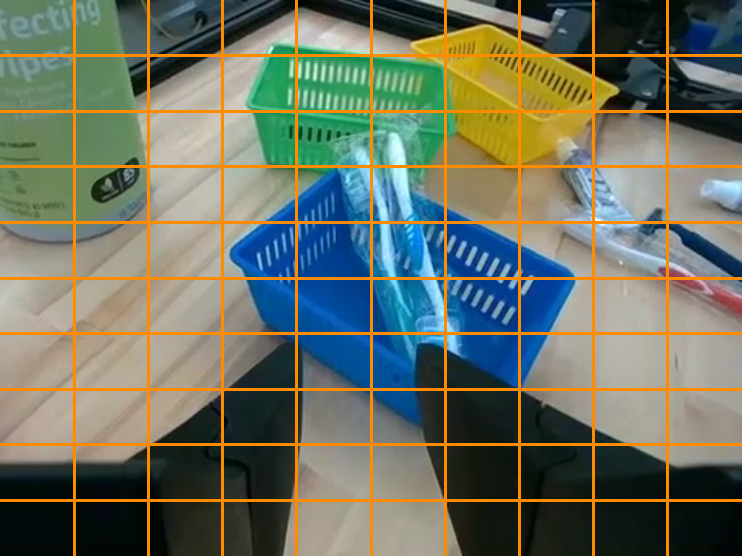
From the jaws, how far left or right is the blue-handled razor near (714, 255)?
right by 0.284 metres
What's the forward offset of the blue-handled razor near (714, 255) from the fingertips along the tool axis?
~0.256 metres
